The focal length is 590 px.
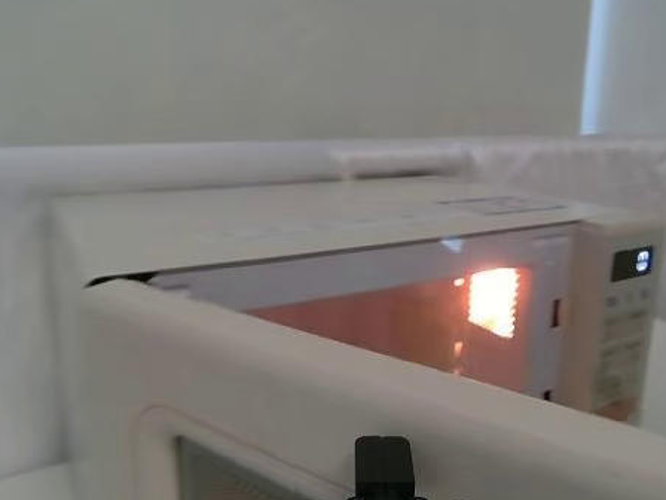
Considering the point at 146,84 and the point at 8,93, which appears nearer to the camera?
the point at 8,93

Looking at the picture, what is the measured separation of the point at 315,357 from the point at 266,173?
0.42 metres

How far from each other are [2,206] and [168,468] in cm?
33.1

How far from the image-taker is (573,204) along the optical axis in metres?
0.50

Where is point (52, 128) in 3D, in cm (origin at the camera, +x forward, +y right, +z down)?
(57.8, -27.3, -11.8)

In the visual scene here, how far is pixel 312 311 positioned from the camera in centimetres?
33.5

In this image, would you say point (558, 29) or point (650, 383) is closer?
point (650, 383)

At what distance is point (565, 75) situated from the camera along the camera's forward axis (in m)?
0.95

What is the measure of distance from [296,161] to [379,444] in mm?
469

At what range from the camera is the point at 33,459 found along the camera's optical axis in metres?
0.55

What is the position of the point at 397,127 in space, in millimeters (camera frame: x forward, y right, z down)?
(792, 87, -165)

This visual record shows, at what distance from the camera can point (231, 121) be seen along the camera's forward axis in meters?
0.67

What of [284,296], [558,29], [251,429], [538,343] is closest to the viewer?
[251,429]

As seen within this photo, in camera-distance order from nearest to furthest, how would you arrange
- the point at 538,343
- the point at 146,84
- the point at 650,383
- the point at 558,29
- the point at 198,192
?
the point at 538,343
the point at 198,192
the point at 146,84
the point at 650,383
the point at 558,29

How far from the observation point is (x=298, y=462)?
200 mm

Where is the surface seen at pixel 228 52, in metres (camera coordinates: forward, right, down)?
(0.650, -0.115, -0.217)

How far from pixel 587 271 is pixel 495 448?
0.30m

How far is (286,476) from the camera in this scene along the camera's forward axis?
20.5cm

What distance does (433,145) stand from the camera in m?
0.70

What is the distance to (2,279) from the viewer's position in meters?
0.50

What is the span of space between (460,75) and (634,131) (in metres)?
0.39

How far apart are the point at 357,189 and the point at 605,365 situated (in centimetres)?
26.5
